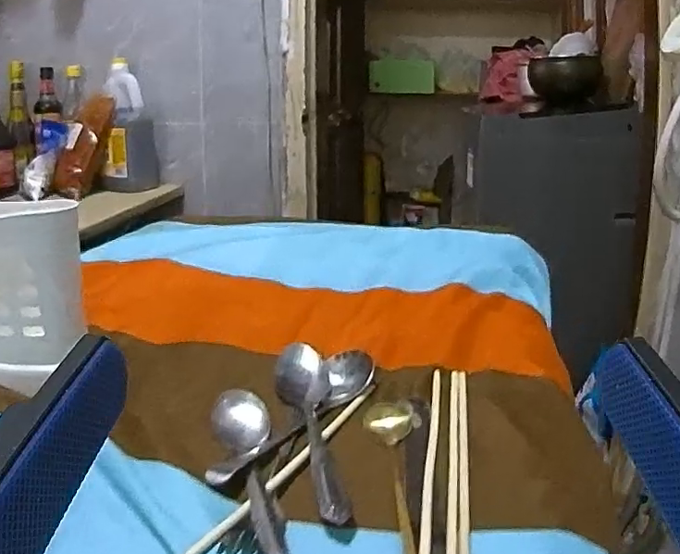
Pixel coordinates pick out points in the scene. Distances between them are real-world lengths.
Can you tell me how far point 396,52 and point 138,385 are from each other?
2.100m

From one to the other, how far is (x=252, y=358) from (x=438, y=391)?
143mm

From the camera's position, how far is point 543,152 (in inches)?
51.16

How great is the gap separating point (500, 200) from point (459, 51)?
1.075 m

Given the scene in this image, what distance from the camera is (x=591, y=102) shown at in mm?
1370

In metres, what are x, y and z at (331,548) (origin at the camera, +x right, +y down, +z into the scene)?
(-0.005, 0.129, 0.248)

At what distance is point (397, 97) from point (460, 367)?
194.5cm

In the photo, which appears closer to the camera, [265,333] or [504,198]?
[265,333]

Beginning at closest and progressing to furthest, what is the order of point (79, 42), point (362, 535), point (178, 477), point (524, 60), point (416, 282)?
point (362, 535) → point (178, 477) → point (416, 282) → point (79, 42) → point (524, 60)

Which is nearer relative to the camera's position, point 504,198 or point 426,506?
point 426,506

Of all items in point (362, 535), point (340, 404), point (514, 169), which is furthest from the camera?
point (514, 169)

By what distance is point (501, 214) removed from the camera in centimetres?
136.7

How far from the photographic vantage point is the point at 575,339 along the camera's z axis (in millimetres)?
1452

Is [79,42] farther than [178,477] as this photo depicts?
Yes

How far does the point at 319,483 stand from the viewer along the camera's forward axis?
277mm

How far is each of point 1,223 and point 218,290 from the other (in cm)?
25.6

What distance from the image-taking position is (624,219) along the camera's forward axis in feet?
4.342

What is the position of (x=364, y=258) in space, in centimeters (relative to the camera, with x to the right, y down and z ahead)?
(2.7, -2.0, 62.8)

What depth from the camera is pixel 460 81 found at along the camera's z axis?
2147mm

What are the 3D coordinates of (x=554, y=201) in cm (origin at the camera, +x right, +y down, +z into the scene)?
(53.2, -17.5, 133.5)

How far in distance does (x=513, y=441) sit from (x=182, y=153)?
0.923 meters

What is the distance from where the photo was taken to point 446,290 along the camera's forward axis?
548mm

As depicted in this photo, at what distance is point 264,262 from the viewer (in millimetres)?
626
